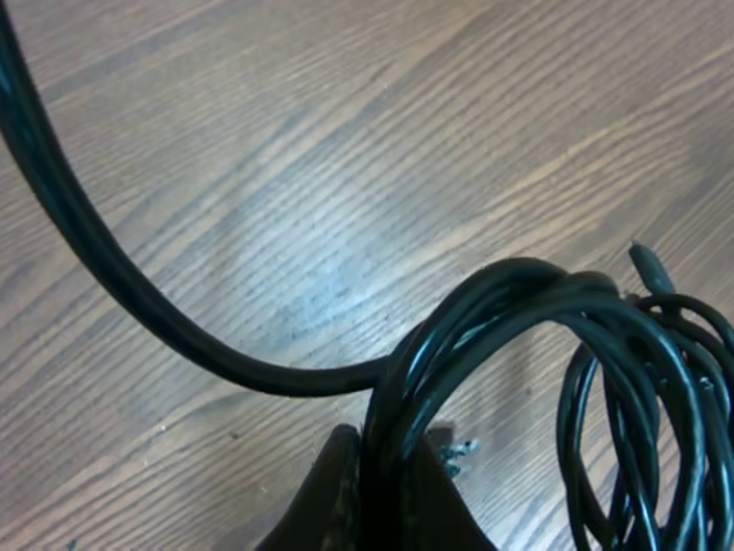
**Question:** Which object, the surface at (165, 499) or the surface at (279, 91), has more distance to the camera?
(a) the surface at (165, 499) (b) the surface at (279, 91)
**Answer:** b

**Question:** Which object, the surface at (647, 140) or the surface at (254, 331), has more distance to the camera?
(a) the surface at (254, 331) (b) the surface at (647, 140)
**Answer:** b

**Question:** Which object, the surface at (19, 482) or the surface at (42, 71), has more distance to the camera?
(a) the surface at (42, 71) (b) the surface at (19, 482)
**Answer:** a

**Question:** What distance is there between the surface at (540, 378) and the surface at (165, 499)?
(a) 122 mm (b) 228 mm
**Answer:** b

**Question:** Depth estimate for the surface at (540, 378), please.
(a) 657 mm (b) 144 mm (c) 308 mm
**Answer:** c

